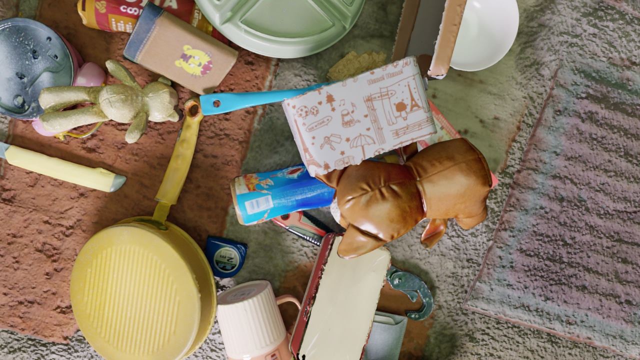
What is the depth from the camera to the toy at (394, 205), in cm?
54.5
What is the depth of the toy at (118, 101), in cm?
54.8
